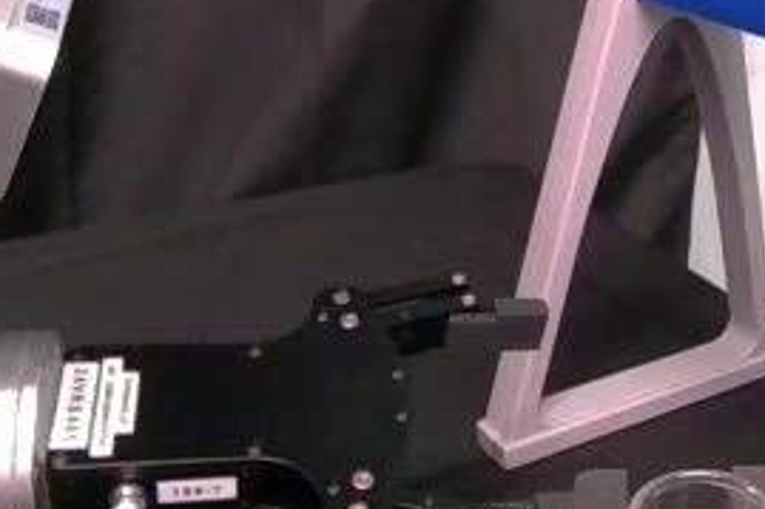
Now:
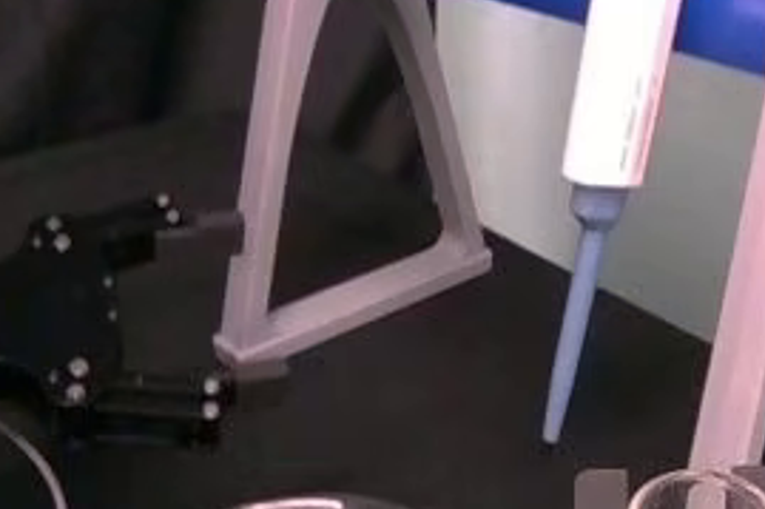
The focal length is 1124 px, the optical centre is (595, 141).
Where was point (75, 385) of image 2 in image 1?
[357, 502]
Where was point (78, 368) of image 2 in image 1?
[361, 481]
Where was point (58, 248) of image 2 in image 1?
[344, 327]
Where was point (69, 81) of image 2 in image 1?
[338, 121]
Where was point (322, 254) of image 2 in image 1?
[594, 337]
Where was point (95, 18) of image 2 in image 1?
[369, 58]
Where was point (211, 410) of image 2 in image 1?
out of view
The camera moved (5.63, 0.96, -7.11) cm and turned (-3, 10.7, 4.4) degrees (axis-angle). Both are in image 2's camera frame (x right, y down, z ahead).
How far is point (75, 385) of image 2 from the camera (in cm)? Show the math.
Match in image 1: (357, 502)
Lens distortion: small
Without the rotation = (357, 502) rotated by (3, -10.7, -4.4) degrees = (160, 483)
Disparity in y = 483 - 385 = 98 px
Pixels from centre = 483 - 141 = 342 px
Depth = (focal length * move down - pixels from centre * move ahead) / disparity = (1124 * 0.96 - 342 * (-7.11)) / 98 = (1079.04 - (-2431.62)) / 98 = 3510.66 / 98 = 35.8 cm
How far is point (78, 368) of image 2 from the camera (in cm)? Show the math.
Match in image 1: (361, 481)
Lens distortion: small
Without the rotation = (361, 481) rotated by (3, -10.7, -4.4) degrees = (162, 461)
Disparity in y = 461 - 368 = 93 px
Pixels from centre = 461 - 141 = 320 px
Depth = (focal length * move down - pixels from centre * move ahead) / disparity = (1124 * 0.96 - 320 * (-7.11)) / 93 = (1079.04 - (-2275.2)) / 93 = 3354.24 / 93 = 36.1 cm
